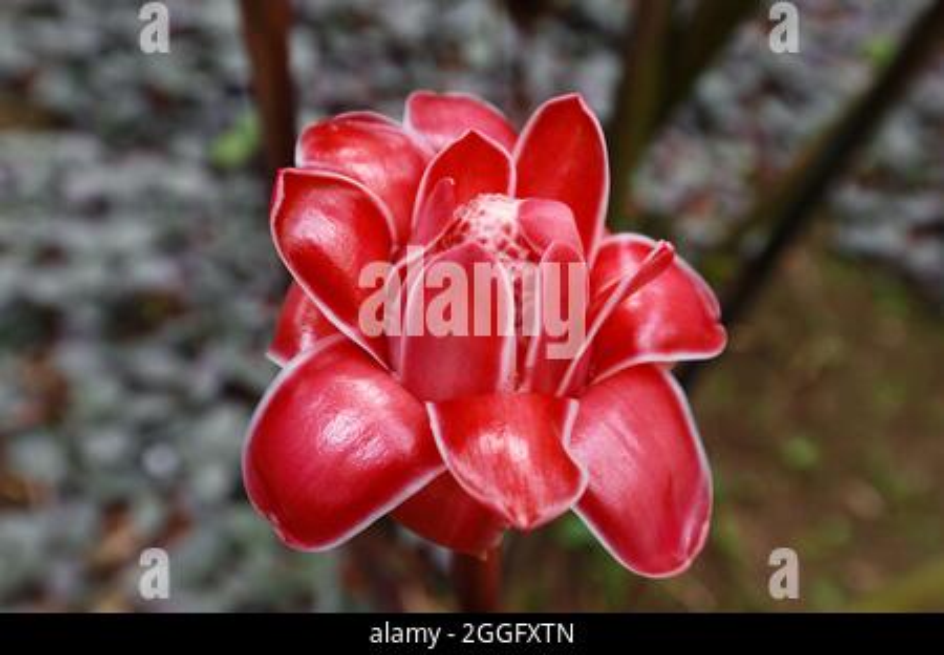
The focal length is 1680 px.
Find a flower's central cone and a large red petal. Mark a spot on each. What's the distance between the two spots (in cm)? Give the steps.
Flower's central cone: at (489, 227), depth ≈ 39.9 cm
Large red petal: at (334, 448), depth ≈ 38.4 cm
Difference in the image plane ≈ 6.2 cm
Depth difference = 39.9 − 38.4 = 1.5 cm
Total distance = √(difference in the image plane² + depth difference²) = √(6.2² + 1.5²) = 6.4 cm
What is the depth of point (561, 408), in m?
0.39
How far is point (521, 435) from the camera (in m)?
0.38
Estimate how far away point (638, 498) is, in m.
0.39
